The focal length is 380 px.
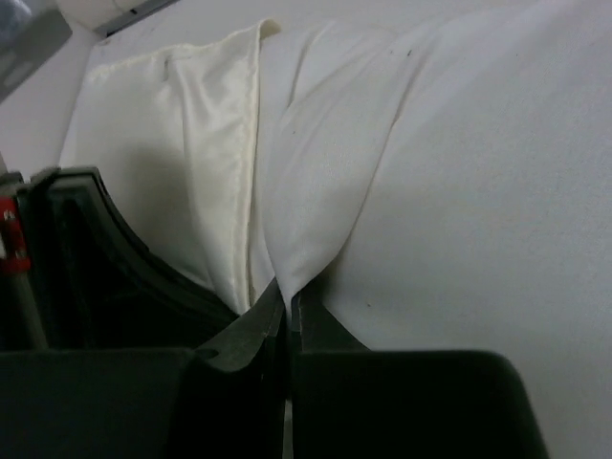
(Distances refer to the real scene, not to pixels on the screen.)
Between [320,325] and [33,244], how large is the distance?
8.7 cm

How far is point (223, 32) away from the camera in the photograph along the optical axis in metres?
0.47

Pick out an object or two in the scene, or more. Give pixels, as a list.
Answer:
- pillow (459, 191)

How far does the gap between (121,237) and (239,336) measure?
0.07 metres

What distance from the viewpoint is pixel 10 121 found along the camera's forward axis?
596mm

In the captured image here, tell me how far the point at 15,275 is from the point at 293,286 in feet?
0.27

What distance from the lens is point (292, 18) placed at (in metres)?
0.40

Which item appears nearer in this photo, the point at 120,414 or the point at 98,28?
the point at 120,414

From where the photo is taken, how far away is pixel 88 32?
0.68 meters

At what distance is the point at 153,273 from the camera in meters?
0.14

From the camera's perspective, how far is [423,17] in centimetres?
30.8

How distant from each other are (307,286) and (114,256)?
0.07 metres

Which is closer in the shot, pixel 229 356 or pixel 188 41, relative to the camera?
pixel 229 356

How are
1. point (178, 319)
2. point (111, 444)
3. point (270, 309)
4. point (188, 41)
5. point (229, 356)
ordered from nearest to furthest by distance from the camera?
point (111, 444)
point (229, 356)
point (270, 309)
point (178, 319)
point (188, 41)

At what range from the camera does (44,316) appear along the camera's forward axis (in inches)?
4.54

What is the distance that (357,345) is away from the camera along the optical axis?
3.04 inches

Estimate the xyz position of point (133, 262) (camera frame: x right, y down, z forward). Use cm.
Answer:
(-6.0, 1.0, 12.9)

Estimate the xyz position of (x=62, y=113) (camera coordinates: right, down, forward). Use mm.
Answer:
(-429, -208, 654)
